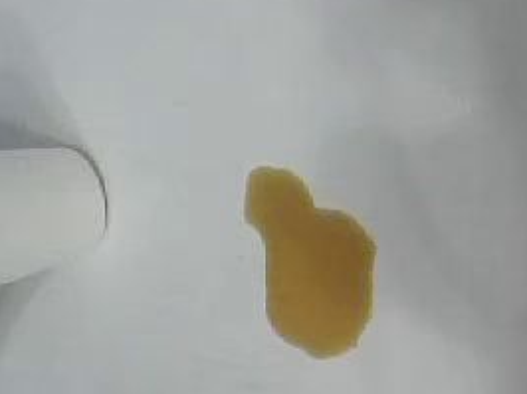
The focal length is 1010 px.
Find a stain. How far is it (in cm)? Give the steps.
Pixel: (321, 254)
Opposite edges: (298, 177), (338, 355)
Apparent size = √((338 - 298)² + (355 - 177)²) = 182 px
Physical size ≈ 6.8 cm
Depth = focal length · physical size / apparent size = 1010 · 6.8 / 182 = 37.7 cm
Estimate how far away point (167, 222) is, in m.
0.425
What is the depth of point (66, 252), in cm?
44.0
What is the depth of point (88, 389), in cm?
46.6
